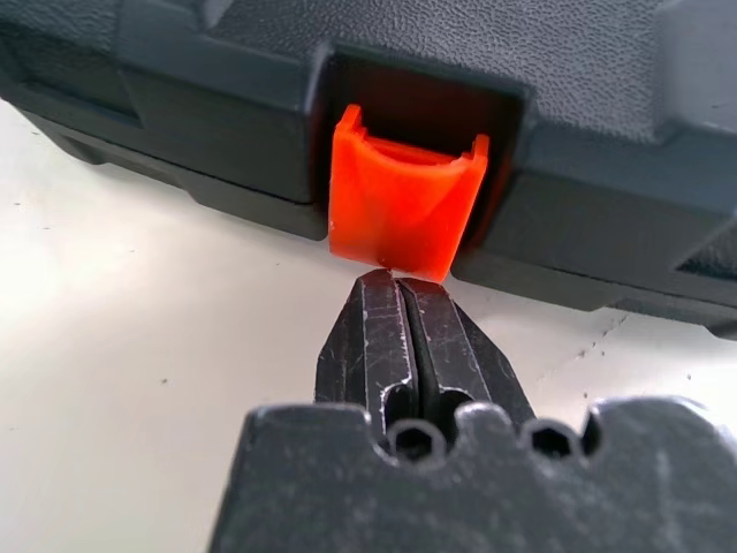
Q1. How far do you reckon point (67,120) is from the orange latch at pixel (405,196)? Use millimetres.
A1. Best guess: 79 mm.

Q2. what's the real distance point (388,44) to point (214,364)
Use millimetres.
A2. Around 80 mm, point to point.

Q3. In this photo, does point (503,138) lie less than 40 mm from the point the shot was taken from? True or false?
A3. False

